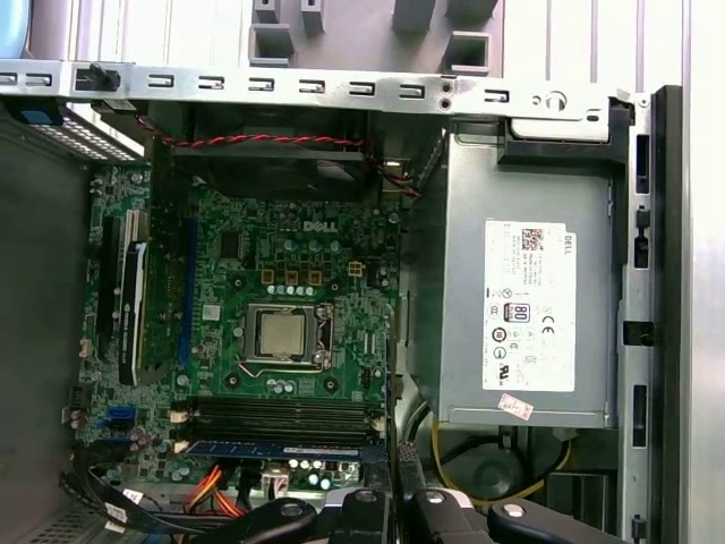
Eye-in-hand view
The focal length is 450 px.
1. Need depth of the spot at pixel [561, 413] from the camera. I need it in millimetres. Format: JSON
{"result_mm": 204}
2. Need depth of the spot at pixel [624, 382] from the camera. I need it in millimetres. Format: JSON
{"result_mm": 197}
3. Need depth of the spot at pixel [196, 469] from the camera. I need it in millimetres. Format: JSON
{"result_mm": 337}
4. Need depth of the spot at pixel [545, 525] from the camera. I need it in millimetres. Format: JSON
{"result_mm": 96}
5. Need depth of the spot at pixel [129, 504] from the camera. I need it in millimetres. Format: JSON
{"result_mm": 266}
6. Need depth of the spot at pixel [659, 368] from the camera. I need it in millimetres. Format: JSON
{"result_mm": 195}
